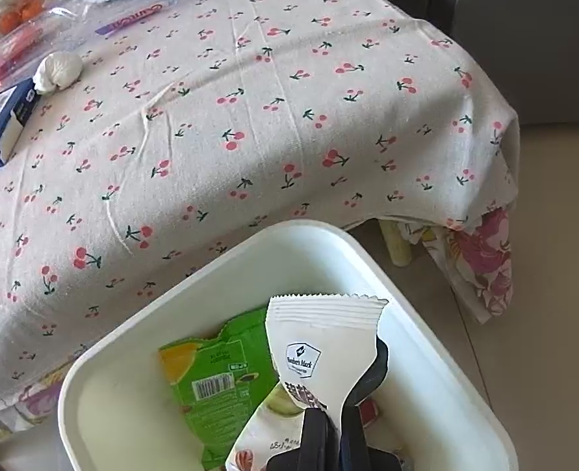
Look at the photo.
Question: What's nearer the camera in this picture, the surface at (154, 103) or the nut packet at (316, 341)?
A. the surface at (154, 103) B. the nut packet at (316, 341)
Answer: B.

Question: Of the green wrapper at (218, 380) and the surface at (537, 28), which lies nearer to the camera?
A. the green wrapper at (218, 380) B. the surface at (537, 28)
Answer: A.

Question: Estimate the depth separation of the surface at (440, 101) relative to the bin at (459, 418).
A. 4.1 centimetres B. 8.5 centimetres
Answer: A.

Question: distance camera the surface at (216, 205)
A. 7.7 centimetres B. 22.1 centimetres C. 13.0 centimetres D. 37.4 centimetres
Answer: B.

